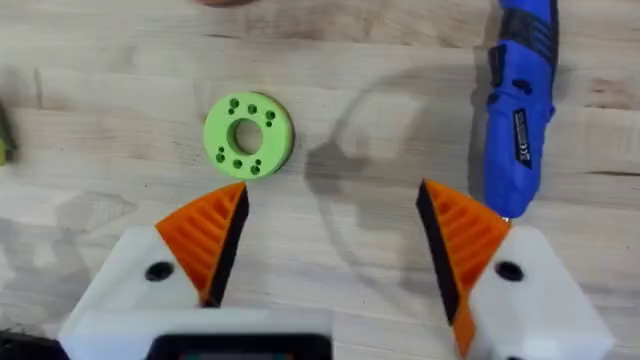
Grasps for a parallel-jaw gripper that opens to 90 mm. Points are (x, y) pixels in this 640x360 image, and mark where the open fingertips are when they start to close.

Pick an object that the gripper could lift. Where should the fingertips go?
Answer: [[242, 83], [251, 133]]

